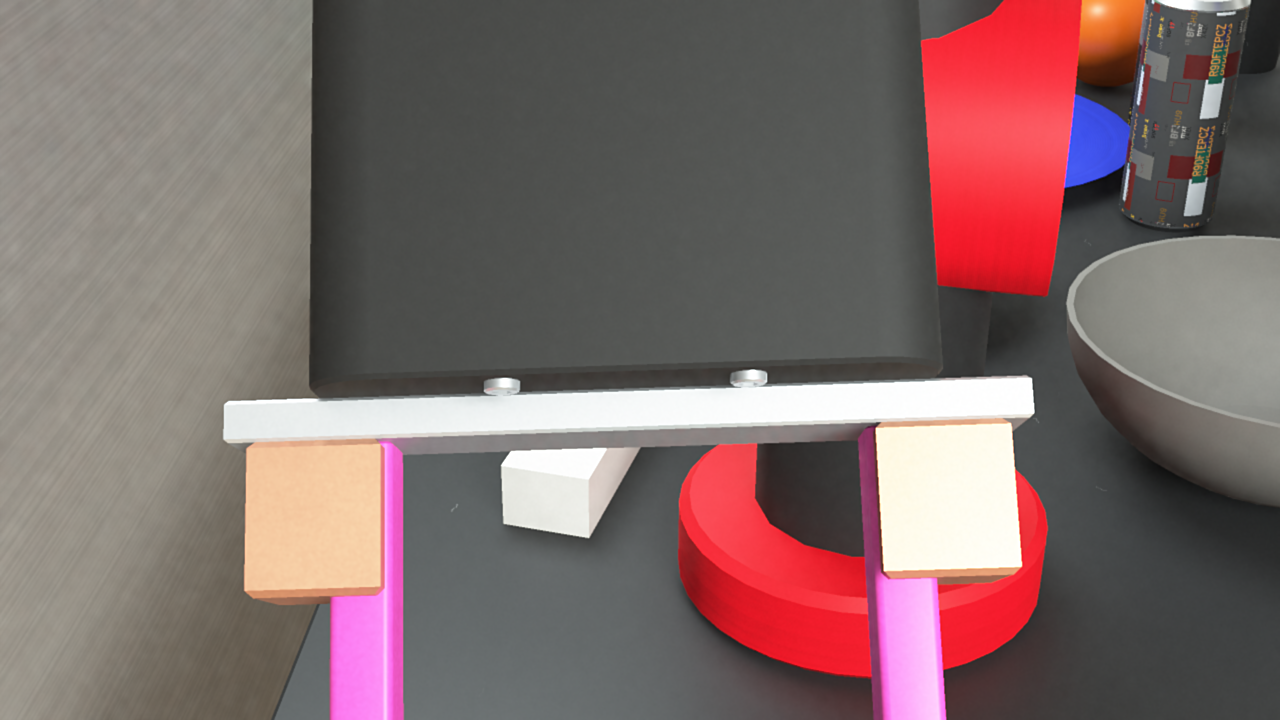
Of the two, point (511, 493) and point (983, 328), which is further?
point (511, 493)

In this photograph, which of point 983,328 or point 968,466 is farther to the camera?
point 983,328

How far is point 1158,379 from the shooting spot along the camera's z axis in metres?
0.791

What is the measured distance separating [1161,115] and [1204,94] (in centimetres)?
2.5

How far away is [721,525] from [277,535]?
411mm

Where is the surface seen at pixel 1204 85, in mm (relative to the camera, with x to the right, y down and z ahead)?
(307, -149, 928)

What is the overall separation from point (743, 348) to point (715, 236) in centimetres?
1.6

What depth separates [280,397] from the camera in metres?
1.081

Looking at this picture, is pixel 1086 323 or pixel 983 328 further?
pixel 1086 323

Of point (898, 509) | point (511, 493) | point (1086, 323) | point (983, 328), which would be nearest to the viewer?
point (898, 509)

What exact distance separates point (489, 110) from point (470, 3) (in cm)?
1.6

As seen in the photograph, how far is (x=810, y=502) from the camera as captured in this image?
0.619 m

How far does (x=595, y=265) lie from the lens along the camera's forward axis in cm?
23.2

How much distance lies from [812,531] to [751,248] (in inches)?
15.83

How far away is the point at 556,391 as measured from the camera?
243 millimetres

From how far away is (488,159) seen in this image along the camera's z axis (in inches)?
9.27

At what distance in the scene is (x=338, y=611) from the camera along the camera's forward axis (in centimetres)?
24.0

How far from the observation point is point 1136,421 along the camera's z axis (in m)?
0.692

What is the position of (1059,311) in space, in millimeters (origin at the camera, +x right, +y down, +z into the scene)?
(217, -25, 881)

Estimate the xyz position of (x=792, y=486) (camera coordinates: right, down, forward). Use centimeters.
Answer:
(5.6, 4.6, 62.3)

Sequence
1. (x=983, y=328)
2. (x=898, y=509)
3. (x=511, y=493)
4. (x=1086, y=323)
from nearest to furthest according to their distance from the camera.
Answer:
(x=898, y=509) → (x=983, y=328) → (x=511, y=493) → (x=1086, y=323)

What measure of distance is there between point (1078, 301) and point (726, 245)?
56.0 centimetres

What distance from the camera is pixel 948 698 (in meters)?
0.605
